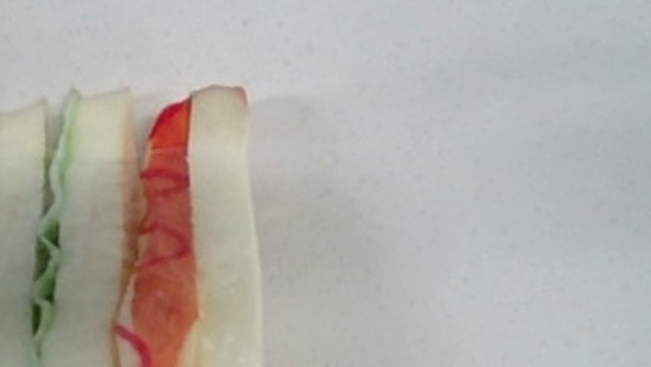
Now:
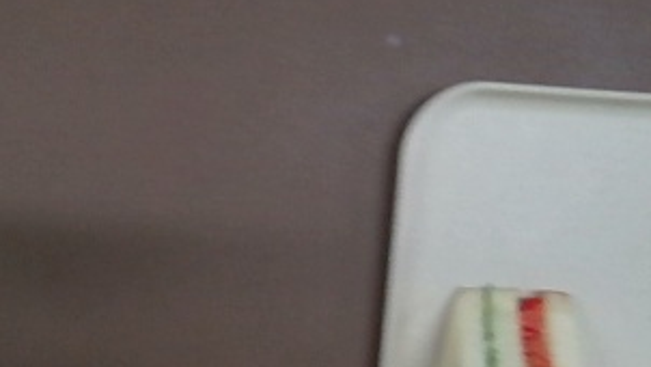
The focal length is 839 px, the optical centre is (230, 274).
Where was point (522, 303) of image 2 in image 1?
[152, 121]
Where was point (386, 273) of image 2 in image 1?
out of view
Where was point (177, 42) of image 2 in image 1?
out of view
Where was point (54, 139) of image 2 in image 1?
out of view
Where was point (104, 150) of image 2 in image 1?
out of view
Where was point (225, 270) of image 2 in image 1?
out of view
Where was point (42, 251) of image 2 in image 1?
out of view
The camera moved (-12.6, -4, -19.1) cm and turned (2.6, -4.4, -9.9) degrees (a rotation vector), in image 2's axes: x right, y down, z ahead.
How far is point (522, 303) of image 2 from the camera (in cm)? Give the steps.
Match in image 1: (152, 121)
Lens distortion: small
With the camera's turn undone = (152, 121) rotated by (-2.6, 4.4, 9.9) degrees = (241, 155)
Disparity in x = 241 - 522 = -281 px
Pixels from centre = 241 - 230 = 11 px
Depth = (focal length * move right - pixels from centre * move ahead) / disparity = (839 * (-12.6) - 11 * (-19.1)) / (-281) = (-10571.4 - (-210.1)) / (-281) = -10361.3 / (-281) = 36.9 cm
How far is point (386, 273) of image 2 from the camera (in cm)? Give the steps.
Match in image 1: out of view, so can't triangulate
Estimated depth ≈ 37.9 cm
